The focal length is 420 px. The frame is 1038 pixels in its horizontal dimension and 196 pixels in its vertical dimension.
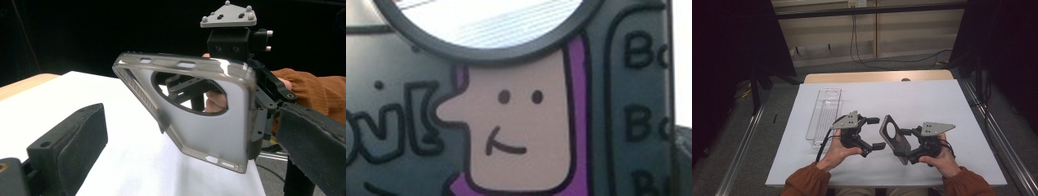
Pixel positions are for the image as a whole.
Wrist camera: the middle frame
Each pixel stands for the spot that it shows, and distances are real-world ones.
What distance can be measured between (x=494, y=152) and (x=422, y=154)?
0.044ft

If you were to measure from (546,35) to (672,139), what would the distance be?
3.0 centimetres

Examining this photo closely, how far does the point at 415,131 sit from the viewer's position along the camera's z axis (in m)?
0.074

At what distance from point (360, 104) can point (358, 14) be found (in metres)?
0.017

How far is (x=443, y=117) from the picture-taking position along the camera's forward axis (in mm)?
75

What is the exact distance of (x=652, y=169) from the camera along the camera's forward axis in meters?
0.081

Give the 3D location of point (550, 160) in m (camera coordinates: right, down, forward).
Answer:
(0.005, 0.011, 0.078)

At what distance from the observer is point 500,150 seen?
0.250 ft

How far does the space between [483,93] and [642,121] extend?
29mm

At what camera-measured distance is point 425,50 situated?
0.076 m

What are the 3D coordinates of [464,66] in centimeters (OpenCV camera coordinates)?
(-1.0, -0.6, 7.6)

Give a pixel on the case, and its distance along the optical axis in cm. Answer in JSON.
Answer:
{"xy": [493, 156], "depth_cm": 7.6}

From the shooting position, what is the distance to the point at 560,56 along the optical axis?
7.9 cm

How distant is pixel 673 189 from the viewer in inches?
3.21

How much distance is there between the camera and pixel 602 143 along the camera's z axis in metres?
0.079
